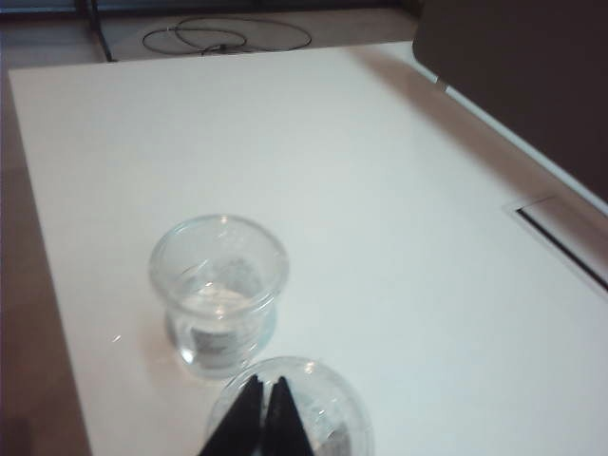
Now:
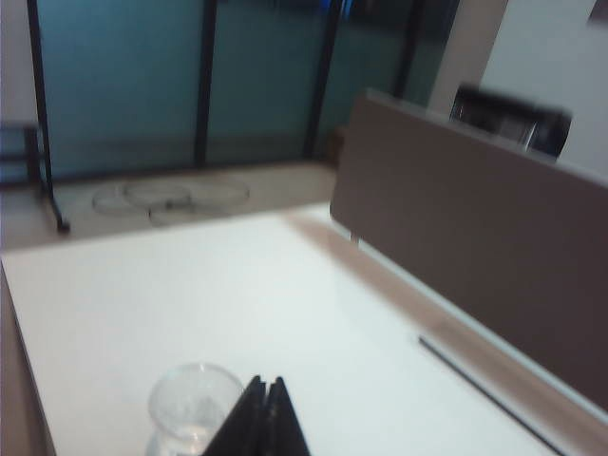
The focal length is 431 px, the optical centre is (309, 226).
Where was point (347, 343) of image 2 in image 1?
[423, 209]
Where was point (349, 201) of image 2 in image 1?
[443, 27]
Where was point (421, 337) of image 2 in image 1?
[521, 208]
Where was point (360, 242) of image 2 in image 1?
[448, 89]
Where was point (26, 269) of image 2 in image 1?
[38, 87]
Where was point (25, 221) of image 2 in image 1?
[74, 56]
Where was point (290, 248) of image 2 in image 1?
[358, 88]
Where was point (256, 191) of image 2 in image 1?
[319, 35]
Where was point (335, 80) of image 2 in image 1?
out of view
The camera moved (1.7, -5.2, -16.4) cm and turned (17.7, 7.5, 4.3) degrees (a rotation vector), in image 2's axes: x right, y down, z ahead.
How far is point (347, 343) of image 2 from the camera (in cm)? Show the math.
Same point in image 1: (423, 209)
Lens distortion: small
With the camera's turn undone = (423, 209) rotated by (-17.7, -7.5, -4.3) degrees = (370, 337)
Parallax in x = 370 - 347 = 23 px
Pixels from centre = 370 - 309 = 61 px
Depth = (focal length * move right - pixels from centre * move ahead) / parallax = (431 * 1.7 - 61 * (-16.4)) / 23 = (732.7 - (-1000.4)) / 23 = 1733.1 / 23 = 75.4 cm
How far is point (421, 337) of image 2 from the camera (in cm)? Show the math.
Same point in image 1: (521, 208)
Lens distortion: small
With the camera's turn undone = (521, 208) rotated by (-17.7, -7.5, -4.3) degrees = (463, 328)
Parallax in x = 463 - 421 = 42 px
Pixels from centre = 463 - 309 = 154 px
Depth = (focal length * move right - pixels from centre * move ahead) / parallax = (431 * 1.7 - 154 * (-16.4)) / 42 = (732.7 - (-2525.6)) / 42 = 3258.3 / 42 = 77.6 cm
